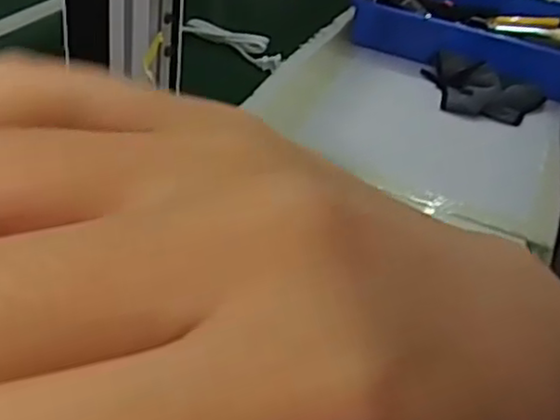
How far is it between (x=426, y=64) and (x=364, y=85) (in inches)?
4.88

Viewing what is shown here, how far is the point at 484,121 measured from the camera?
1060 mm

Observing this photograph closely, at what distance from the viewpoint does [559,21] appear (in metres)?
1.303

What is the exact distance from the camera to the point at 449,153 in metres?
0.990

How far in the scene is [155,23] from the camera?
0.600m

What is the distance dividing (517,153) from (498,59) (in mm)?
156

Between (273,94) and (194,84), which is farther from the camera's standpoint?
(194,84)

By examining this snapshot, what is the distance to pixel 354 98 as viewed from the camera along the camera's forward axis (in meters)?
1.074

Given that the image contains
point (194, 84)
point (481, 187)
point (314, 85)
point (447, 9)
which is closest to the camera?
point (481, 187)

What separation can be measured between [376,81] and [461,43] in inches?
5.47

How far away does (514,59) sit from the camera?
1.034 metres

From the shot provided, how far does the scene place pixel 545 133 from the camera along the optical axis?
1.036m

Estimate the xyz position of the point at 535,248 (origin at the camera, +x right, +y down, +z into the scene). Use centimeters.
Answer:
(29.6, 4.5, 81.5)

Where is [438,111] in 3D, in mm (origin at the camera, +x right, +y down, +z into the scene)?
(239, -148, 1059)

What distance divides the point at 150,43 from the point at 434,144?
0.525 metres

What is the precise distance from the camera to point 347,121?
1.068 m

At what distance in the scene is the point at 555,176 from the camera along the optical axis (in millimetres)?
943

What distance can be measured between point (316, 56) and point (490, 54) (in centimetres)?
26.2

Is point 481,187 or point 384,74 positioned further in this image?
point 384,74

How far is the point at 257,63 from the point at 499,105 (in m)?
0.369

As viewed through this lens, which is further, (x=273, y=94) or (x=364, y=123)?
(x=364, y=123)

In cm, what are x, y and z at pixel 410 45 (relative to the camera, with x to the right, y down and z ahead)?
(21.6, -27.1, 115.8)

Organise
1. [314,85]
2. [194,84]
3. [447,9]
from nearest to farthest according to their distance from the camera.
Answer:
[314,85] → [194,84] → [447,9]
